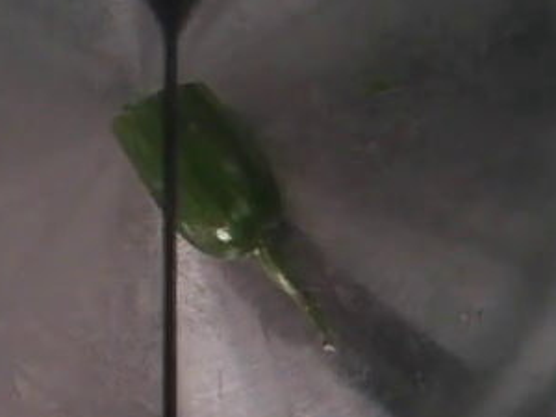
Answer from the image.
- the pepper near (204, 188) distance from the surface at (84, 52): 2.5 in
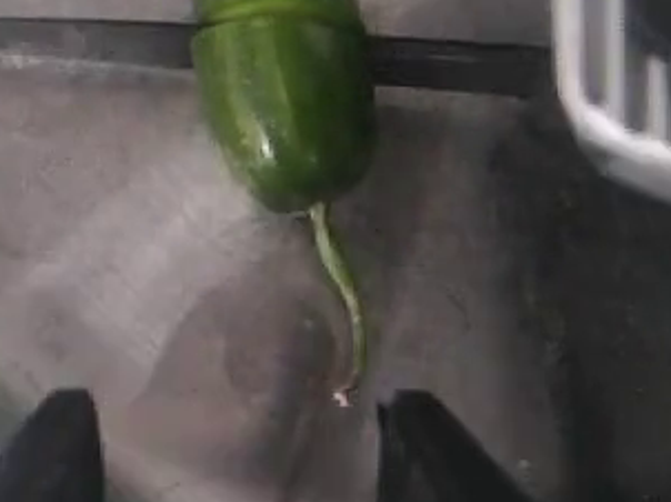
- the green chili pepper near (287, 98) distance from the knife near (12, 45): 2.4 in
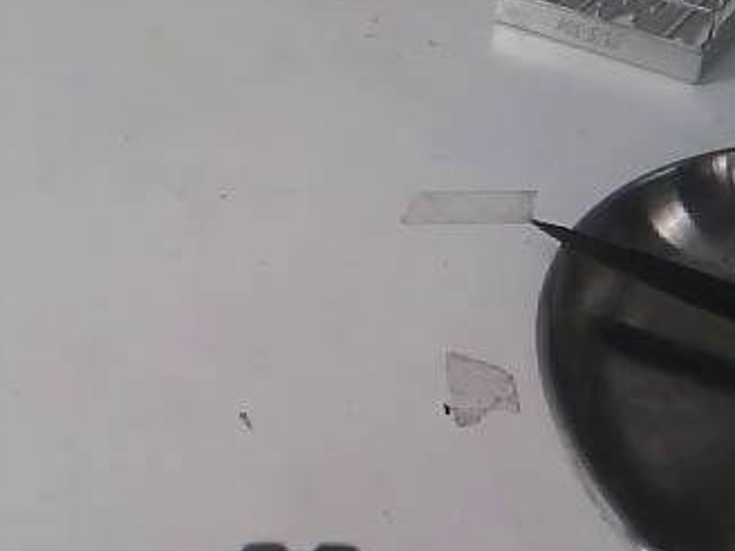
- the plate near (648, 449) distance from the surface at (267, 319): 4.7 in
